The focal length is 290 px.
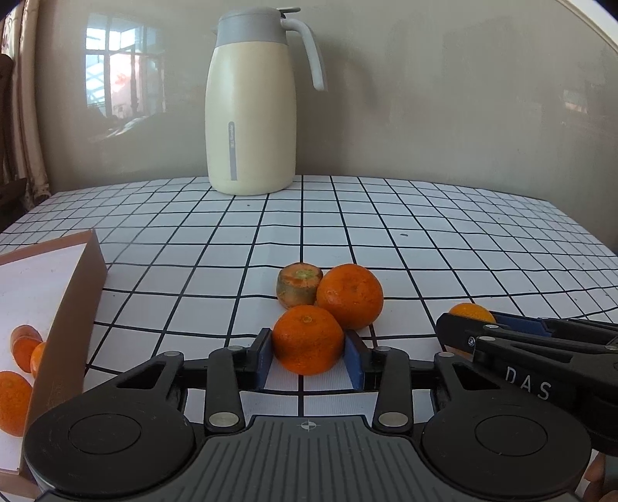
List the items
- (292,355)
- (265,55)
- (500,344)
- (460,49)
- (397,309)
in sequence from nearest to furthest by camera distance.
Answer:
(500,344)
(292,355)
(397,309)
(265,55)
(460,49)

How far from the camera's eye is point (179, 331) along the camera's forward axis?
0.178 meters

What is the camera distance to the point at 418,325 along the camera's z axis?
0.627 feet

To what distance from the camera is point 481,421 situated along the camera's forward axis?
0.054 m

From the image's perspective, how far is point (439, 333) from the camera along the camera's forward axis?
0.163m

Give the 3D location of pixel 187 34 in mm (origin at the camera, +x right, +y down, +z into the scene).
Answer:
(-215, -412, 350)

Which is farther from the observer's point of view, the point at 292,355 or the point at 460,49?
the point at 460,49

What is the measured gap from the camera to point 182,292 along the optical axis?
21.2cm

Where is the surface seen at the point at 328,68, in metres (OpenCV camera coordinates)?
(0.033, -0.336, 0.402)

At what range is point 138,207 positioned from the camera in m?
0.358

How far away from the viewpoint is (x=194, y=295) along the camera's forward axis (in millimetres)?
211

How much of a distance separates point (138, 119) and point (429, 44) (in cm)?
55.5

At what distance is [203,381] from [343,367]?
0.305 ft

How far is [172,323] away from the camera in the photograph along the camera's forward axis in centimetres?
18.4

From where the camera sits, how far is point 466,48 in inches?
14.16

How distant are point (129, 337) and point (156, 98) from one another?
1.523ft

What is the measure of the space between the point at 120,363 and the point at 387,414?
0.166m

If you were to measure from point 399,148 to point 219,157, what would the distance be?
1.039ft

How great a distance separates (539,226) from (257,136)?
45.5cm

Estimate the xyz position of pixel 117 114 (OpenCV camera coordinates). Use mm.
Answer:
(-380, -303, 417)

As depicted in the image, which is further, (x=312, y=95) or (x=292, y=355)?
(x=312, y=95)

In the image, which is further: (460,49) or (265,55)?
(460,49)

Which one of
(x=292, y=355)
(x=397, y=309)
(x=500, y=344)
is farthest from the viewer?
(x=397, y=309)
